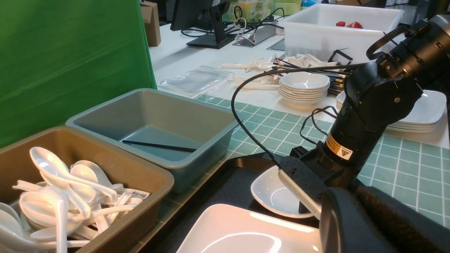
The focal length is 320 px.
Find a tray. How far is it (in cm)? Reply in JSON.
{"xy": [225, 190], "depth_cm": 58.5}
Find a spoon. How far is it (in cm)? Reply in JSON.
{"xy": [47, 162], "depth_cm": 51.7}
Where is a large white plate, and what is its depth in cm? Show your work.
Position in the image: (235, 230)
Edge pixels: (191, 228), (315, 228)
Apparent size = 315 - 191 = 124 px
Physical size: about 18.5 cm
Distance from the camera = focal length * physical size / apparent size = 320 * 18.5 / 124 = 47.7 cm
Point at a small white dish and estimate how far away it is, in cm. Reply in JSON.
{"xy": [271, 192], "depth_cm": 55.0}
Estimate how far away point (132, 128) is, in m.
0.762
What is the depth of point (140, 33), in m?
0.747
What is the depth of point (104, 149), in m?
0.552
